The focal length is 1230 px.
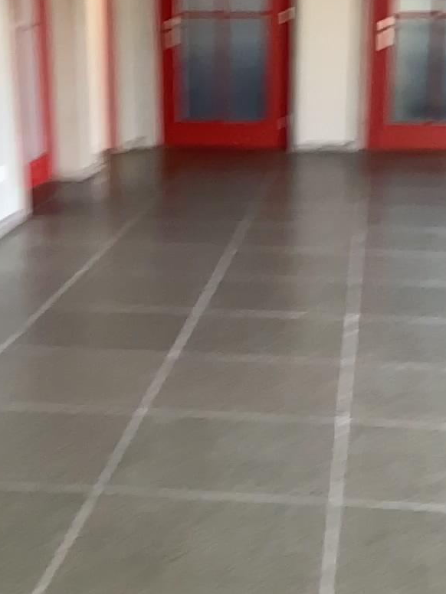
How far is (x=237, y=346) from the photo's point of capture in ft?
16.0

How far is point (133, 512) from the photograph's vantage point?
11.2 feet

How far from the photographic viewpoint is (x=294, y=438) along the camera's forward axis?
3966mm

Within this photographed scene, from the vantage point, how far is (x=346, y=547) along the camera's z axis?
10.5ft

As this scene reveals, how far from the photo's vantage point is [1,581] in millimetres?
2995
